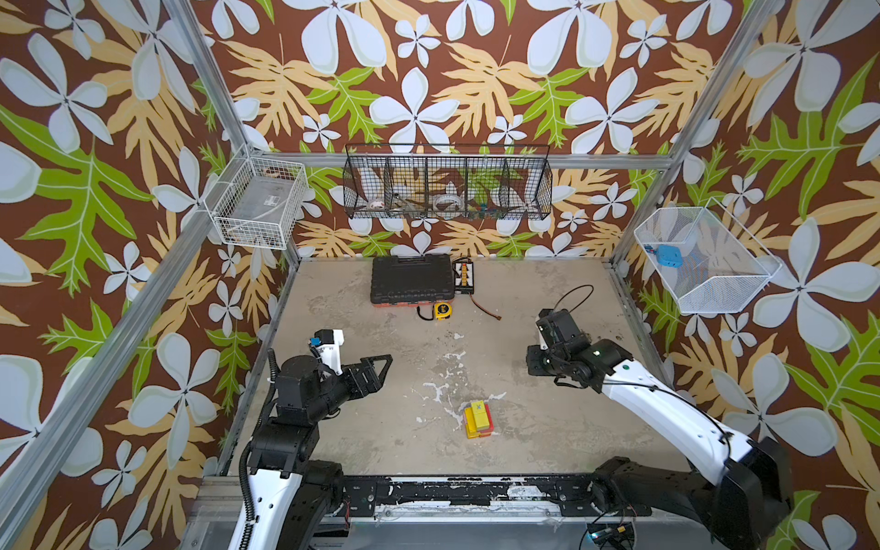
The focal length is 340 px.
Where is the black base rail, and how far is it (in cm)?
(584, 495), 75.8 cm
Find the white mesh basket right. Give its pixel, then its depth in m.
(693, 253), 0.888 m
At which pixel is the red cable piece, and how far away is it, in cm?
(480, 308), 109.0 cm
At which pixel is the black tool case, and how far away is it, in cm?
(413, 279), 113.3 cm
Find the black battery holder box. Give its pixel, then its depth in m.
(464, 271), 1.165 m
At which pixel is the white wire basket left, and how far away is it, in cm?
(261, 199), 87.9 cm
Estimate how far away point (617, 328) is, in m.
1.046
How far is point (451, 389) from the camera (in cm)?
92.2
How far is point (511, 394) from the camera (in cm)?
91.5
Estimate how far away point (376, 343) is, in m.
1.011
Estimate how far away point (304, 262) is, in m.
1.248
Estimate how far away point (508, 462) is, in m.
0.809
